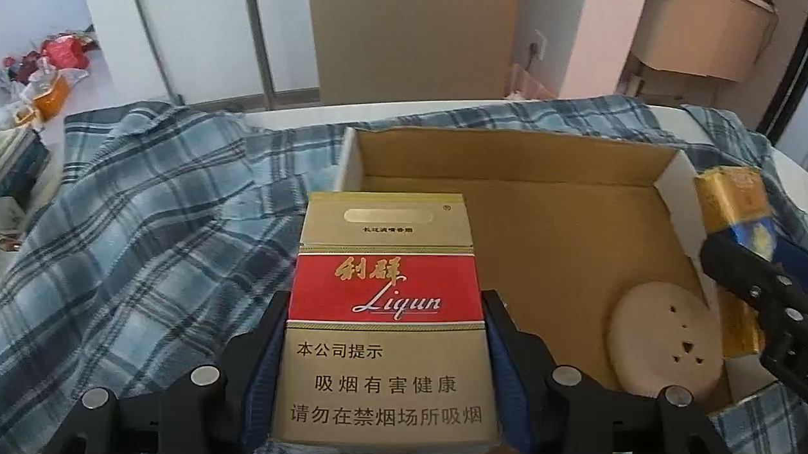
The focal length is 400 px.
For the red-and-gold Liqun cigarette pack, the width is 5.3cm.
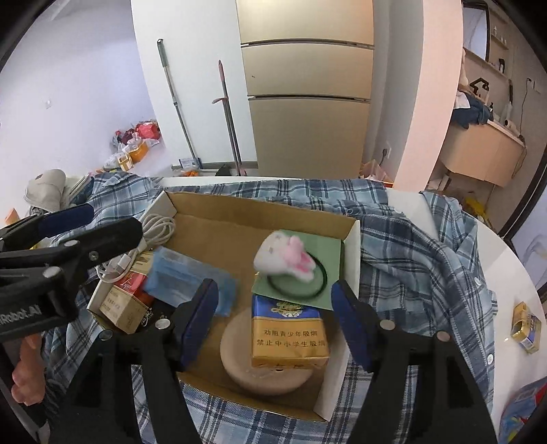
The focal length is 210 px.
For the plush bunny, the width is 3.3cm.
